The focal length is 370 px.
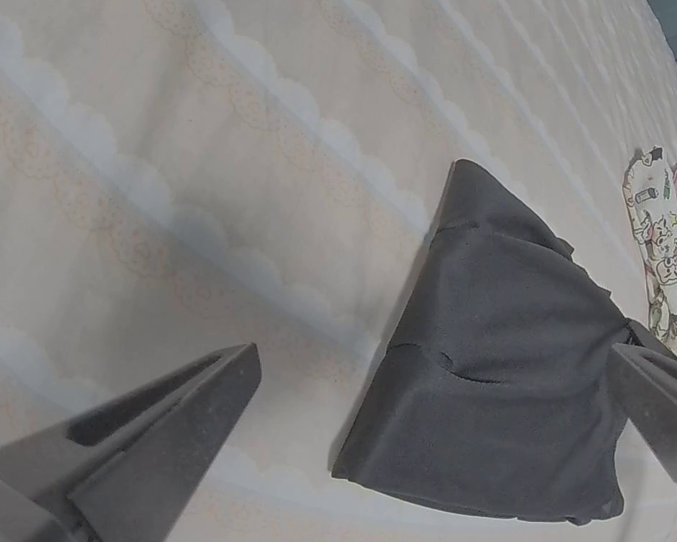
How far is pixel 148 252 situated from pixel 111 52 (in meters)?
0.080

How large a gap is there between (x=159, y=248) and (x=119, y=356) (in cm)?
4.3

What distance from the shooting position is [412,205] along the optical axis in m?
0.206

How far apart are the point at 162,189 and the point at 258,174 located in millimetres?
41

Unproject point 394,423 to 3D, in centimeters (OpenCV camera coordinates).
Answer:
(2.4, 7.4, 17.8)

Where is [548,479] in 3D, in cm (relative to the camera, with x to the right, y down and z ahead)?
(14.8, 17.0, 24.9)

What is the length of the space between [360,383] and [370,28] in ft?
0.645

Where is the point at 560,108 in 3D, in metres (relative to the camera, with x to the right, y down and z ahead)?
(0.219, -0.156, 0.302)

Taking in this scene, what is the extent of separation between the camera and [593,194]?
335 millimetres

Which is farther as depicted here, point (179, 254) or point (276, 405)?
point (276, 405)

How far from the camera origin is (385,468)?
180 millimetres

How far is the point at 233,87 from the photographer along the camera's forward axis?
153mm

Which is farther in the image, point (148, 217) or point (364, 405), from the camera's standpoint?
point (364, 405)

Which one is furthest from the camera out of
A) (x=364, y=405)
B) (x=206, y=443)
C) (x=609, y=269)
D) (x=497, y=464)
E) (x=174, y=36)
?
(x=609, y=269)

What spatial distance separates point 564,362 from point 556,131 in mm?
214

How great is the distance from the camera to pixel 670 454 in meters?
0.060

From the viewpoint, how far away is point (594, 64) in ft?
1.191

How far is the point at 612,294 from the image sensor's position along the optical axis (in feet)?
1.170

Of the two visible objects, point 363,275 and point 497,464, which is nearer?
point 363,275

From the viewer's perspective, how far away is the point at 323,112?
0.176 meters

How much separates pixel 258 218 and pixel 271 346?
0.180 ft

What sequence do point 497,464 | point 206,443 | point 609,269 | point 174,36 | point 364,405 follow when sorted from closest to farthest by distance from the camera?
point 206,443, point 174,36, point 364,405, point 497,464, point 609,269

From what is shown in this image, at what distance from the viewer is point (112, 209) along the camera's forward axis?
0.440 ft
